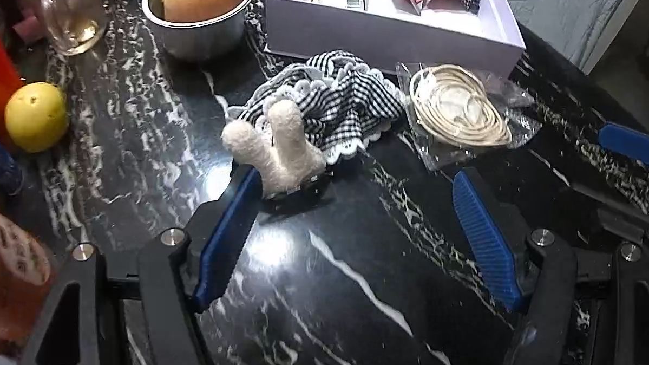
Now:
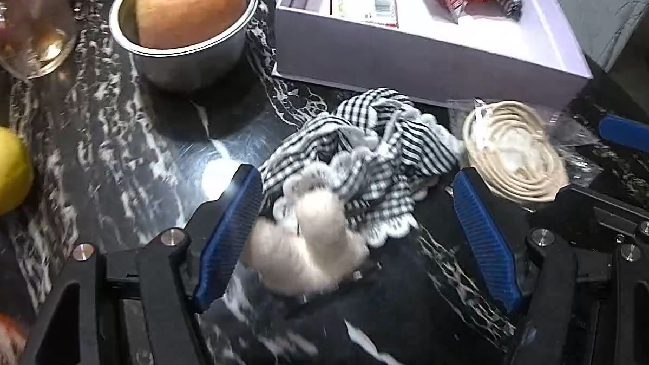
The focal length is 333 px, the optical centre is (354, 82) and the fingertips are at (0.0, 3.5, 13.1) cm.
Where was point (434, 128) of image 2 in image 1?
[382, 81]
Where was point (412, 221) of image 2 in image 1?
[360, 144]
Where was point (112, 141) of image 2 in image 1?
[137, 98]
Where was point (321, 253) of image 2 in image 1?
[286, 150]
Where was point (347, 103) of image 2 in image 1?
[313, 58]
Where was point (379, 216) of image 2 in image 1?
[334, 139]
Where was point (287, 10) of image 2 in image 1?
out of view
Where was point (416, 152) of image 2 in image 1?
[365, 94]
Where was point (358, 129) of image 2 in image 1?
[318, 71]
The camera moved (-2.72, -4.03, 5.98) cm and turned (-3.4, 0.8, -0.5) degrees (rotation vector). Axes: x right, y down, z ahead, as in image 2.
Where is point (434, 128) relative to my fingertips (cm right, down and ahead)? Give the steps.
Match in image 1: (382, 81)
Lens distortion: small
Corrected for the turn = (382, 81) rotated by (3.4, -0.8, 0.5) degrees = (377, 61)
Parallax in y = 61 - 128 = -67 px
Pixels from centre = 61 - 82 = -21 px
Depth = (focal length * move down - pixels from centre * move ahead) / parallax = (333 * (-4.03) - (-21) * 5.98) / (-67) = (-1341.99 - (-125.58)) / (-67) = -1216.41 / (-67) = 18.2 cm
Right of the camera ≈ 4.5 cm
Down from the camera ≈ 2.6 cm
From the fingertips = (right, down, depth) - fingertips = (4.5, 2.6, 18.2) - (0.0, 3.5, 13.1) = (4.5, -0.9, 5.1) cm
Is that point where the fingertips would close? no
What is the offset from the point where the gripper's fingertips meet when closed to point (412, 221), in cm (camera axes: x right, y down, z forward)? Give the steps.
Match in image 1: (360, 144)
Lens distortion: too large to triangulate
Estimated depth ≈ 14.9 cm
Right of the camera ≈ 2.8 cm
Down from the camera ≈ 6.7 cm
From the fingertips = (right, down, depth) - fingertips = (2.8, 6.7, 14.9) - (0.0, 3.5, 13.1) = (2.8, 3.2, 1.8) cm
Is that point where the fingertips would close? no
